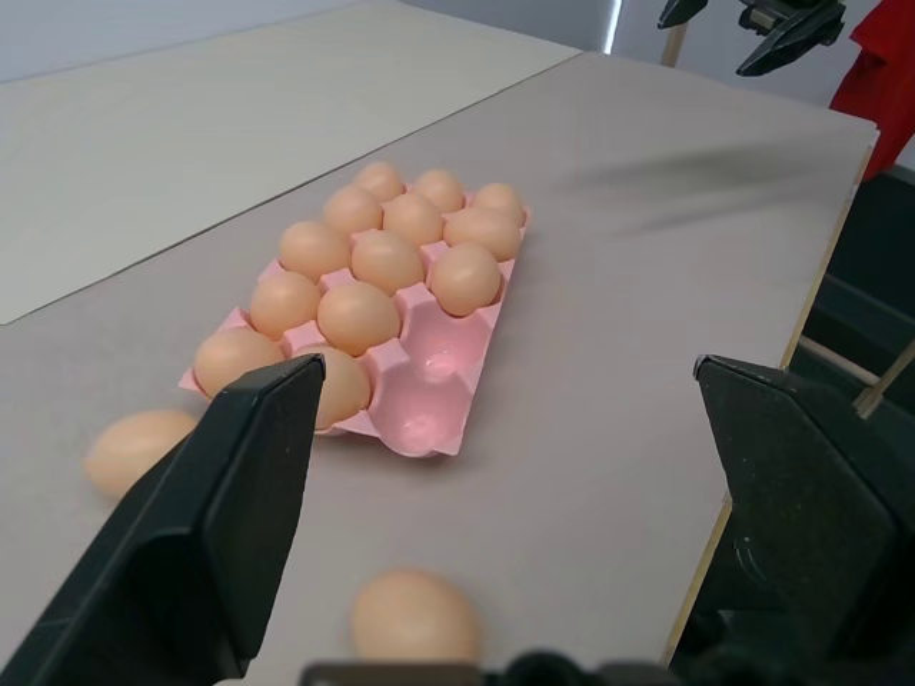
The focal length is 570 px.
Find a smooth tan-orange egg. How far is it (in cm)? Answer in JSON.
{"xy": [230, 353], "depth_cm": 24.9}
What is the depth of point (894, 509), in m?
0.060
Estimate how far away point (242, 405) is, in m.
0.075
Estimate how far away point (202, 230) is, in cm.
39.5
